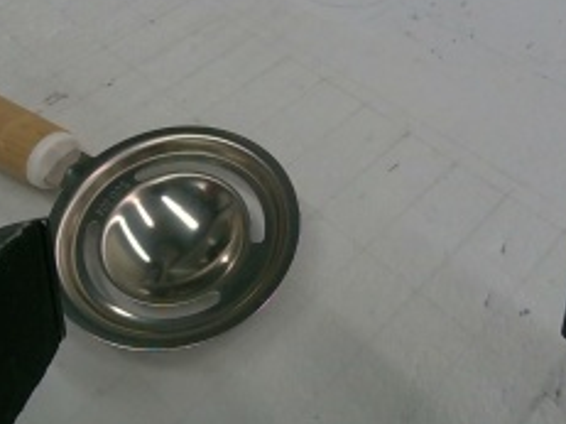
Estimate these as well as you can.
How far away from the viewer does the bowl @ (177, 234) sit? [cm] The depth is 14.9 cm.
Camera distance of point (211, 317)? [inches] Roughly 5.3 in.
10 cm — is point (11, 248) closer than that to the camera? Yep
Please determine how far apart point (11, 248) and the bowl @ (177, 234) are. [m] They're about 0.076 m apart.
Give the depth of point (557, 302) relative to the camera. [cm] Roughly 15.1 cm.
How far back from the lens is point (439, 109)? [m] That's 0.194 m.
